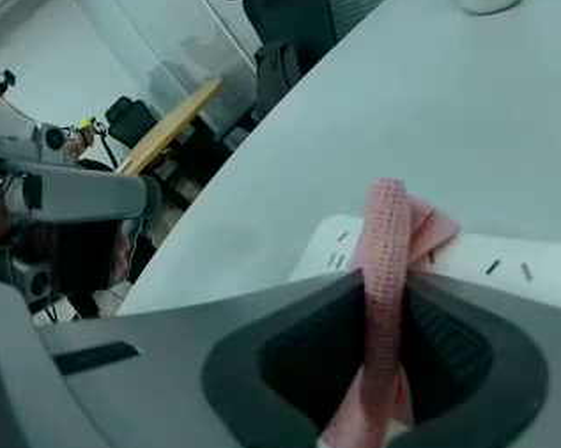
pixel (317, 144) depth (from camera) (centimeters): 29.0
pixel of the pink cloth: (388, 227)
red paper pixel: Red paper not found.
